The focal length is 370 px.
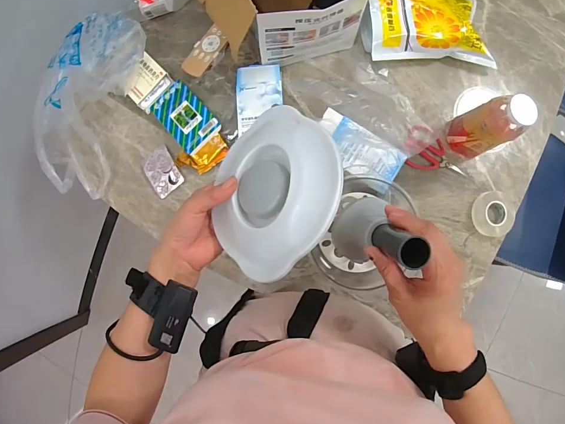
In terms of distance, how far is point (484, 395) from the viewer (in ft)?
0.98

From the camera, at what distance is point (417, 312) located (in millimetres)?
308

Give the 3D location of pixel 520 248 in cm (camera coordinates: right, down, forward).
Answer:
(63.1, 8.8, 82.7)

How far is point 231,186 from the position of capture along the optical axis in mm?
373

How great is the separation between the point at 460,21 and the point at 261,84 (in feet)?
1.13

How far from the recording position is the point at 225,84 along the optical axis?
1.889 feet

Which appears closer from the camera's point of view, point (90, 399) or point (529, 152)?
point (90, 399)

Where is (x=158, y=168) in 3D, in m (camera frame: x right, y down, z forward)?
(-0.203, -0.073, 0.571)

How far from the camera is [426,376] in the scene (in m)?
0.35

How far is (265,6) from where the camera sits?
23.56 inches

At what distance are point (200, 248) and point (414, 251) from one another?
22.8cm

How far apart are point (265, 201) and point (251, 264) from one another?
64 mm

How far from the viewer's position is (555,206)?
2.712 feet

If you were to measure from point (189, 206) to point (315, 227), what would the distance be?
13.9cm

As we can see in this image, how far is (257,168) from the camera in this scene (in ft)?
1.24

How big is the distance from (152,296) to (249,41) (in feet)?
1.44

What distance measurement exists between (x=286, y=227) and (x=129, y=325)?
0.666ft

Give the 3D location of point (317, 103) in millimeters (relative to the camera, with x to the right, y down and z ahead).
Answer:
(51, -176, 571)

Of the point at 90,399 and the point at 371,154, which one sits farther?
the point at 371,154

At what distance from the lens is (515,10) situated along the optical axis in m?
0.57
